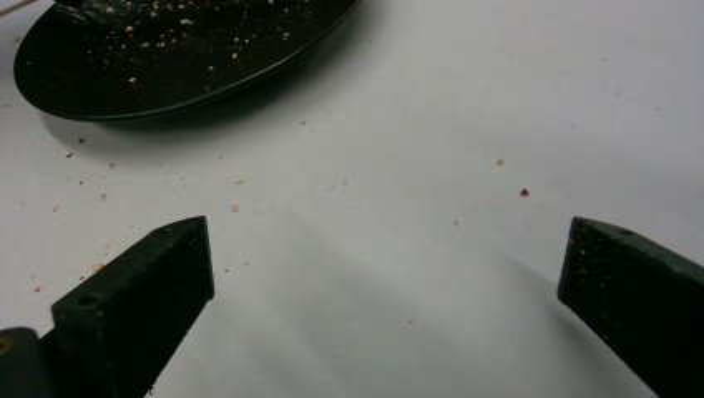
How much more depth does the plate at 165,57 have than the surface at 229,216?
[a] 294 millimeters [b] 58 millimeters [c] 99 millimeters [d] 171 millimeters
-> b
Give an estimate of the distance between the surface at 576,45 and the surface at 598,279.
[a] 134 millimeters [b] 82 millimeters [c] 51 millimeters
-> a
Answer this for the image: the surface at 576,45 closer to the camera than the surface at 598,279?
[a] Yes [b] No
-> b
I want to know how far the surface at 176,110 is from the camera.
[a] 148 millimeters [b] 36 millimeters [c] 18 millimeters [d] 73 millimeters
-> a
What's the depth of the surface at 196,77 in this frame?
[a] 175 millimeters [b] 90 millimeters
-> a
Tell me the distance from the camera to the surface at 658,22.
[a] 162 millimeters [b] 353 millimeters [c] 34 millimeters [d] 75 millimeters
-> a
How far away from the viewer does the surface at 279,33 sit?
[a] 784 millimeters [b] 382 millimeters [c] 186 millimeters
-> c
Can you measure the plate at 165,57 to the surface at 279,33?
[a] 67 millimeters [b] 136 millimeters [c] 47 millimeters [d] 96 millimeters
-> a
